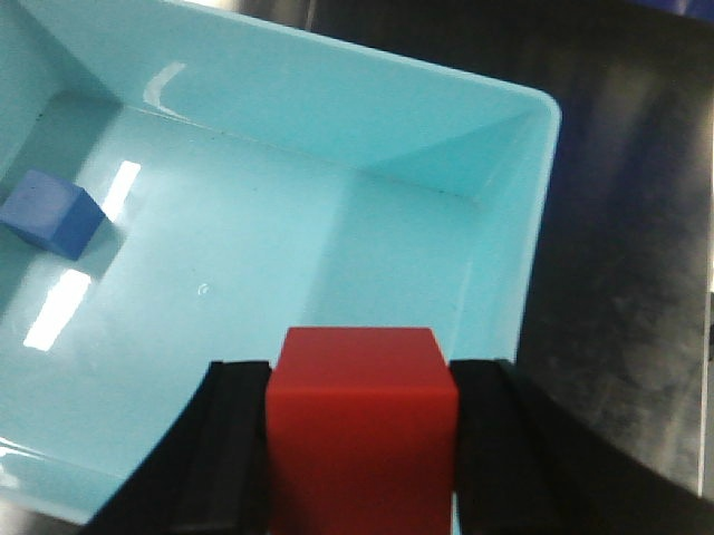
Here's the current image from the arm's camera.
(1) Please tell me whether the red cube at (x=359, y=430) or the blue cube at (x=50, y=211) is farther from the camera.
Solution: The blue cube
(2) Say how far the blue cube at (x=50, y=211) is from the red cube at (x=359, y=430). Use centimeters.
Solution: 27.0 centimeters
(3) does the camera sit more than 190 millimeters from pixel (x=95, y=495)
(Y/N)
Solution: Y
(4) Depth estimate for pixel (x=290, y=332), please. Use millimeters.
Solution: 123 millimeters
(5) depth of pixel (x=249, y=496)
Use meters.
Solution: 0.079 meters
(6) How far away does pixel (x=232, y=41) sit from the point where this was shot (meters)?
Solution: 0.287 meters
